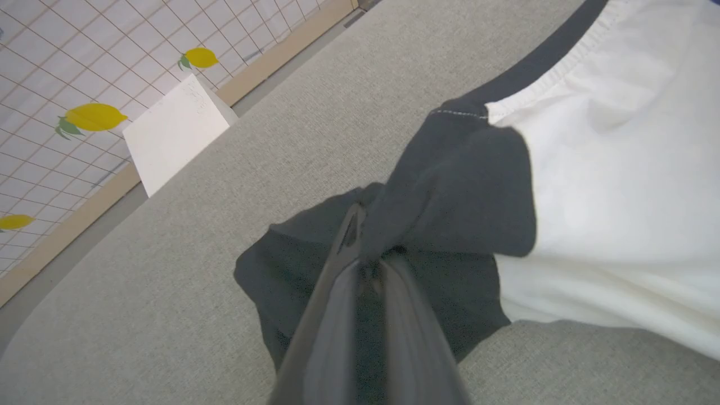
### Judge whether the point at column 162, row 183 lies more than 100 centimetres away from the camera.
nope

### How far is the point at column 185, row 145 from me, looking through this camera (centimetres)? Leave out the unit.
58.9

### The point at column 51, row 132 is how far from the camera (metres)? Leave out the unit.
0.558

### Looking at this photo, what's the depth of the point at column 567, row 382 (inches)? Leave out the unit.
5.6

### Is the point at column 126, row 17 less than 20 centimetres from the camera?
nope

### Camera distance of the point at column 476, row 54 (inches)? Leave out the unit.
9.1

